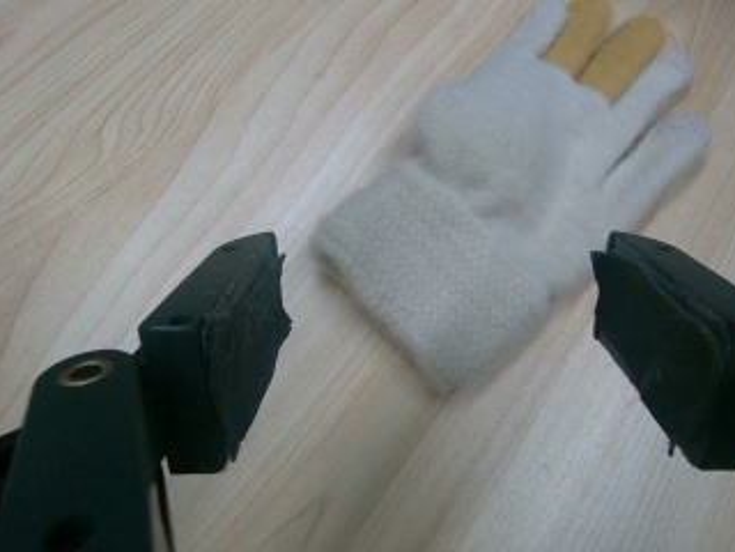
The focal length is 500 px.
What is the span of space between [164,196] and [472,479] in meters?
0.153

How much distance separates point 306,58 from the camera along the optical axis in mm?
227

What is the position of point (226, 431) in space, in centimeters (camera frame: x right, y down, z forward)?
(-2.1, 2.3, 7.7)

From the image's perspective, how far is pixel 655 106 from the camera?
0.205 meters

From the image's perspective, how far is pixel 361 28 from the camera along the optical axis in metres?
0.235

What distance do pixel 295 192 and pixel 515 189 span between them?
3.34 inches

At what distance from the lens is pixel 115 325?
7.03 inches

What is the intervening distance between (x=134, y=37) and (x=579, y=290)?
221 millimetres

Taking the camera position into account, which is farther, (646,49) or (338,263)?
(646,49)

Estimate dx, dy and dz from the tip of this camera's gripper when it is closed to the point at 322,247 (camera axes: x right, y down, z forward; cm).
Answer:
(-2.9, -0.5, 6.4)

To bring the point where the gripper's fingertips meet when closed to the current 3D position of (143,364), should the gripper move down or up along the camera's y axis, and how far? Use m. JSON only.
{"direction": "down", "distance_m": 0.017}

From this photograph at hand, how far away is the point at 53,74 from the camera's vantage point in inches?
8.77

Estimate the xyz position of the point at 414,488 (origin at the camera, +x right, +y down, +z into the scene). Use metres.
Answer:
(0.015, 0.068, 0.158)

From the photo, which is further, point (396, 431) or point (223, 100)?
point (223, 100)

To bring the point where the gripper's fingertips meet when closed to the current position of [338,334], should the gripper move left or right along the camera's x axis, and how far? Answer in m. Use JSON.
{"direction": "left", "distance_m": 0.024}

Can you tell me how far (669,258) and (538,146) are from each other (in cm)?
10.5

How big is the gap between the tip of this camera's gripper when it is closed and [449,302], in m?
0.060

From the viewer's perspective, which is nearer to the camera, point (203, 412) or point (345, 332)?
point (203, 412)

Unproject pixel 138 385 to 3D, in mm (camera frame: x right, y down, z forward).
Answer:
(-31, 15, 69)

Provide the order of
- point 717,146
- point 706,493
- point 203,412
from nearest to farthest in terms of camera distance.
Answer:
point 203,412
point 706,493
point 717,146

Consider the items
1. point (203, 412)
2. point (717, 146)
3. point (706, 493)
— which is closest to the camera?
point (203, 412)

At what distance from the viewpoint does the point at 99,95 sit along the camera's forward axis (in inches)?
8.60

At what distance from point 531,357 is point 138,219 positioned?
15.4cm

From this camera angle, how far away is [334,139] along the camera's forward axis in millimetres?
210

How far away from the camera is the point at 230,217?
195 millimetres

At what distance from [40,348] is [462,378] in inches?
5.57

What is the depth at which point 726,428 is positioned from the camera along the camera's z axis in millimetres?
70
